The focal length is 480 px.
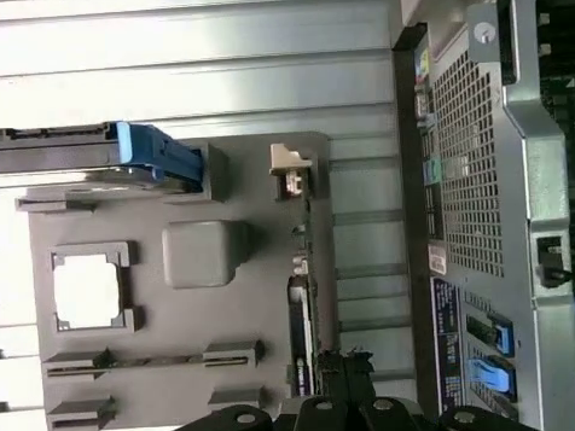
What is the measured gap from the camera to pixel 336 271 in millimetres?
349

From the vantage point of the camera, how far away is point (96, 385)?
348mm

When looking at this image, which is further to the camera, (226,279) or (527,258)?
(226,279)

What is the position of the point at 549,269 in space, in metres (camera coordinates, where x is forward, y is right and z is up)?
(0.178, 0.102, -0.021)

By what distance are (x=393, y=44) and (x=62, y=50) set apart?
0.239m

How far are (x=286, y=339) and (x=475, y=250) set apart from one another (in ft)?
0.525

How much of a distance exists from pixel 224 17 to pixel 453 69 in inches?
7.08

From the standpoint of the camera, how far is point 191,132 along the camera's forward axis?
354mm

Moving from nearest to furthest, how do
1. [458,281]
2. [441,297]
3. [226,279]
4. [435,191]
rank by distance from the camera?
1. [226,279]
2. [458,281]
3. [435,191]
4. [441,297]

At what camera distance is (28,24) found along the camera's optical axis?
1.181ft

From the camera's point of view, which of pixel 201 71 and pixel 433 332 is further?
pixel 201 71

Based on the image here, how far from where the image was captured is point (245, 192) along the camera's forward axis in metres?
0.347

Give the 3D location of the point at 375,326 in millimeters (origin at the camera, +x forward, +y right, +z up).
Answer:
(347, 65, -82)

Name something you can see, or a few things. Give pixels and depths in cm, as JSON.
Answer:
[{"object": "tray", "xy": [174, 321], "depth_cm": 34.7}]

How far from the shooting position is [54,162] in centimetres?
19.9

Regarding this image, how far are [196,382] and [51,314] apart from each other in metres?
0.115

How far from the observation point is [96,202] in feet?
1.143

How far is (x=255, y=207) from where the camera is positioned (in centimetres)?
34.7
